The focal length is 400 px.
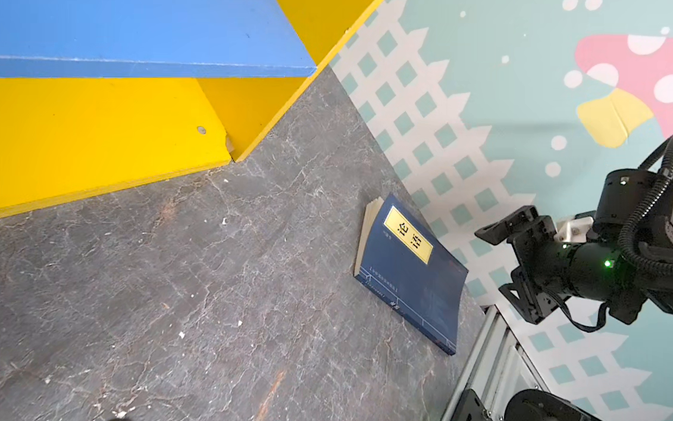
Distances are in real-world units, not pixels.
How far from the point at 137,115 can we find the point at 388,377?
35.7cm

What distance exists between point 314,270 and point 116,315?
0.21 meters

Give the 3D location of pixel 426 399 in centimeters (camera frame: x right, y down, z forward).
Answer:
(10.7, 20.8, 46.8)

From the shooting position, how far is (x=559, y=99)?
0.57 meters

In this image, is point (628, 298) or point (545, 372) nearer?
point (628, 298)

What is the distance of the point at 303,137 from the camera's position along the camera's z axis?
54.8 centimetres

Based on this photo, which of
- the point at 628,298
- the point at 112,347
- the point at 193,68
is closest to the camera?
the point at 193,68

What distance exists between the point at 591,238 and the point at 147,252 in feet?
1.46

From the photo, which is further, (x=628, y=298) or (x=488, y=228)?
(x=488, y=228)

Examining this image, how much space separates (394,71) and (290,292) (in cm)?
44.7

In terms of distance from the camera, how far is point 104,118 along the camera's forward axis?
1.099 feet

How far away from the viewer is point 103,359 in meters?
0.26

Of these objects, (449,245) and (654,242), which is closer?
(654,242)

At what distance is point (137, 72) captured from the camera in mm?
222

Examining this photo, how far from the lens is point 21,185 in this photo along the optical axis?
26.9 centimetres

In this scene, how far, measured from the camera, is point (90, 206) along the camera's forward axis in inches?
12.03

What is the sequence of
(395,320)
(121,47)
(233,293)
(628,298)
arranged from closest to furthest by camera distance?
(121,47), (233,293), (628,298), (395,320)

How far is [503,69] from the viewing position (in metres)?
0.60

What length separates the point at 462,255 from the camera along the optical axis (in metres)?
0.71

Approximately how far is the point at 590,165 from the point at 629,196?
0.20 metres

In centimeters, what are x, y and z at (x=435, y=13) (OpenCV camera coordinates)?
(15.7, -29.1, 63.6)

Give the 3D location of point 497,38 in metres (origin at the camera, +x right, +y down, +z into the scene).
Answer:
(0.239, -0.238, 0.598)
